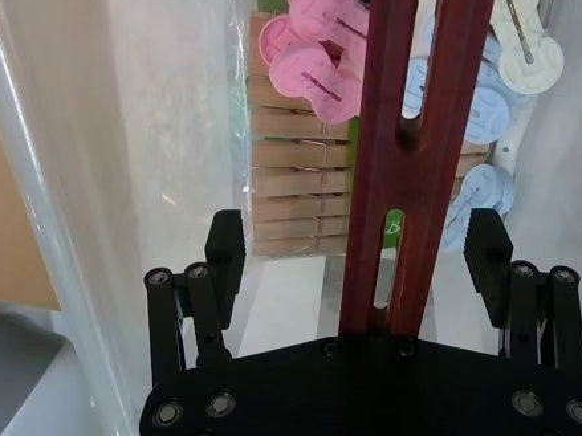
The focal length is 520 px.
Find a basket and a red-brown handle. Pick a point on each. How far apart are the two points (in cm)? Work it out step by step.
Basket: at (19, 118), depth ≈ 12.4 cm
Red-brown handle: at (436, 78), depth ≈ 9.9 cm
Offset in the image plane ≈ 9.5 cm
Depth offset = 12.4 - 9.9 = 2.5 cm
Total distance = sqrt(offset in the image plane^2 + depth offset^2) = sqrt(9.5^2 + 2.5^2) = 9.8 cm
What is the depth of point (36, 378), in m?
0.51
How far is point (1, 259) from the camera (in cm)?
44.1
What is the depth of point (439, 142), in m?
0.10
